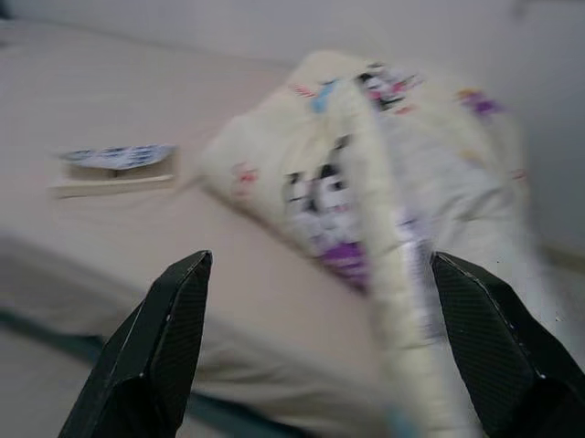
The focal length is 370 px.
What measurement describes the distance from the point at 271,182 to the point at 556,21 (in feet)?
2.618

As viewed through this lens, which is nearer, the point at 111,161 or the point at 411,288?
the point at 411,288

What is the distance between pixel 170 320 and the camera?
0.077 meters

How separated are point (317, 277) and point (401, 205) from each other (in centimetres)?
16.7

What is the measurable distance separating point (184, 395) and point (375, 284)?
0.343m

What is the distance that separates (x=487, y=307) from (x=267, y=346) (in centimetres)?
39.8

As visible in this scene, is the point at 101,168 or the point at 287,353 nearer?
the point at 287,353

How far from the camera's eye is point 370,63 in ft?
3.239

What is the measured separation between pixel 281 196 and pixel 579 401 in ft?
1.592

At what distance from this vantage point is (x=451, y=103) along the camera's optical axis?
85.2 cm

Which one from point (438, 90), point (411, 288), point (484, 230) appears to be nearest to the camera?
point (411, 288)

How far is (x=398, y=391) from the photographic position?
1.201 ft

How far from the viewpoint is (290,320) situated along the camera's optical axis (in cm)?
47.0

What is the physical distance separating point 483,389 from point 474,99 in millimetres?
935

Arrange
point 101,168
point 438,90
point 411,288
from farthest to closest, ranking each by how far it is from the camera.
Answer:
point 438,90, point 101,168, point 411,288

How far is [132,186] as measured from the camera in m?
0.675

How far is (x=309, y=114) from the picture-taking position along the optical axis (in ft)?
2.276

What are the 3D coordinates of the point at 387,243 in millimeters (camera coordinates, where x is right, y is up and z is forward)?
(104, -32, 399)

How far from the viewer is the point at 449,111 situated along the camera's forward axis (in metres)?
0.828

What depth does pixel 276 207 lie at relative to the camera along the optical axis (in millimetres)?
545

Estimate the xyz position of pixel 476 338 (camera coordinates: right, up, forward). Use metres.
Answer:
(0.044, -0.030, 0.086)

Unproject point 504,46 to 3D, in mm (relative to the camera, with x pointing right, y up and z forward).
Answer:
(522, 408, 901)

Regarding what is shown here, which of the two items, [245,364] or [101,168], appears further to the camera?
[101,168]
